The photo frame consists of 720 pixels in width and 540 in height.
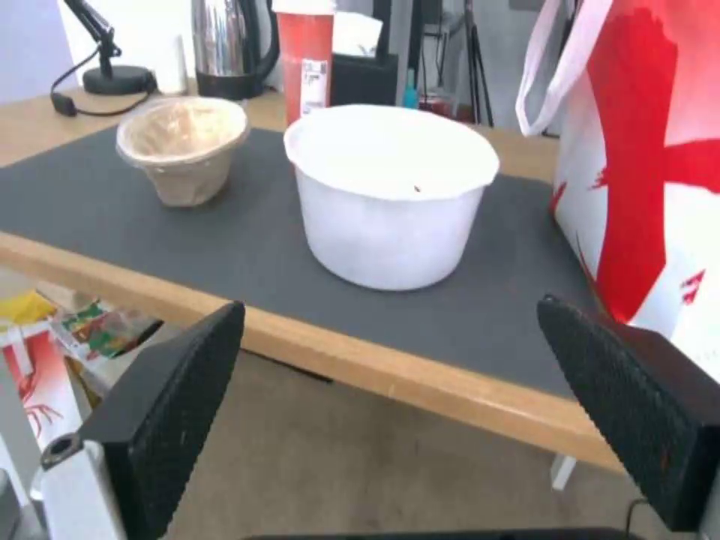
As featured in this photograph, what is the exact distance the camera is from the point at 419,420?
1257mm

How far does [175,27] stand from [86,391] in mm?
826

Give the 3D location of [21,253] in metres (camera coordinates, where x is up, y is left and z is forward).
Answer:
(0.015, 0.359, 0.379)

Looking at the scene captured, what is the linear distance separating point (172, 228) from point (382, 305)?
265 millimetres

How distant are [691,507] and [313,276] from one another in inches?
13.24

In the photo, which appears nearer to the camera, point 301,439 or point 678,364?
point 678,364

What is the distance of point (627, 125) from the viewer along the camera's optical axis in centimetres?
30.1

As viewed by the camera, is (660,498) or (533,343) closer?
(660,498)

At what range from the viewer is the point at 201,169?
0.437 m

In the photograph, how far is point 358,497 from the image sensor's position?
106.4 cm

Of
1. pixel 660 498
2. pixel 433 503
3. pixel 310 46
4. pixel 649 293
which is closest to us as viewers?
pixel 660 498

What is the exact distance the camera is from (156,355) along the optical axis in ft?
0.289

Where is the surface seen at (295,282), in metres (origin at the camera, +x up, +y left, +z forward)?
(-0.008, 0.069, 0.378)

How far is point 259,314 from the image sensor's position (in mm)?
339

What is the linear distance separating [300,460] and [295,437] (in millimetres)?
65

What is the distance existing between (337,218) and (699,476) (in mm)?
295

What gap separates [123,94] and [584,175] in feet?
3.084

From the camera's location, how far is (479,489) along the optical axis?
1.115 metres

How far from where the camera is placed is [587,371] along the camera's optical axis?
100 mm

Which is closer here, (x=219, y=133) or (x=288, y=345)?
(x=288, y=345)

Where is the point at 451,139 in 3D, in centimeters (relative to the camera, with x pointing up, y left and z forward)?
(12.9, -11.5, 47.3)

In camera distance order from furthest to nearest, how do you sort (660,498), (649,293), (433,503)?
(433,503) → (649,293) → (660,498)

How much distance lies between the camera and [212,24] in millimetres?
797
